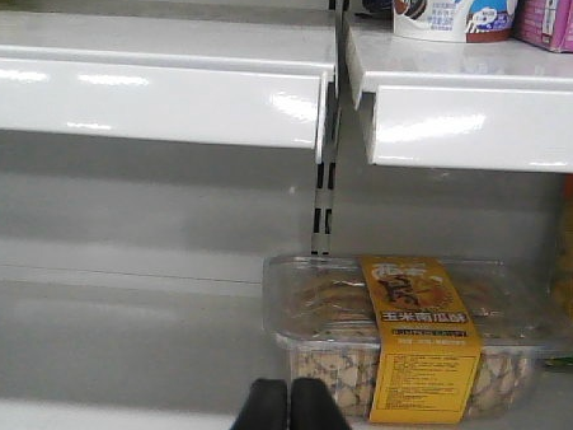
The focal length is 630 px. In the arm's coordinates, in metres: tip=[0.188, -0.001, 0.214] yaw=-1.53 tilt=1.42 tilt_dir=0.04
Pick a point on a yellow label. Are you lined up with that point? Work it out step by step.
Yellow label: at (418, 339)
Spot straight below the gripper: below the picture
Offset right in the picture ≈ 0.103 m
Offset up in the picture ≈ 0.279 m
Picture right, in the arm's axes = (cos(yaw), sin(yaw)) = (cos(-1.53), sin(-1.53)) = (0.041, -0.999)
Picture up, in the arm's axes = (-sin(yaw), cos(yaw)) = (0.999, 0.041)
Move = offset right × picture right + offset up × picture up = 0.103 × (0.041, -0.999) + 0.279 × (0.999, 0.041) = (0.283, -0.091) m
Target = tip + move = (0.188, -0.001) + (0.283, -0.091) = (0.471, -0.092) m
Distance to move = √(0.283² + (-0.091)²) = 0.297 m
Lined up (within 0.02 m)? 0.297 ≥ 0.02, so no
